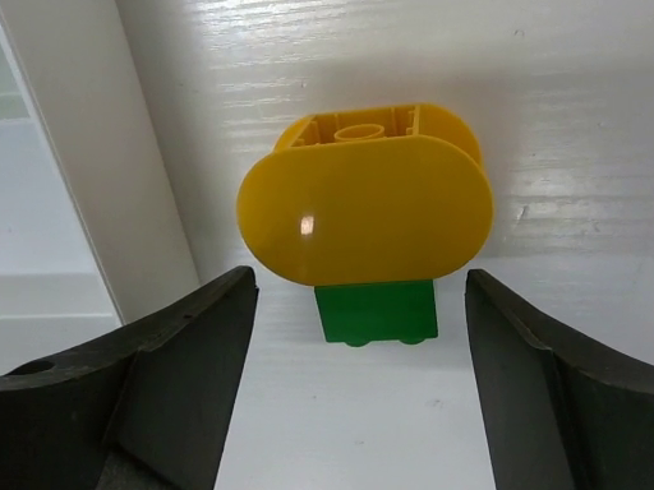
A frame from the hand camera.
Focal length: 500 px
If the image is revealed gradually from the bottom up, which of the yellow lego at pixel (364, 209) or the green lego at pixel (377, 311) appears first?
the green lego
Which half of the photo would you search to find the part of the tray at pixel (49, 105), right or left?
left
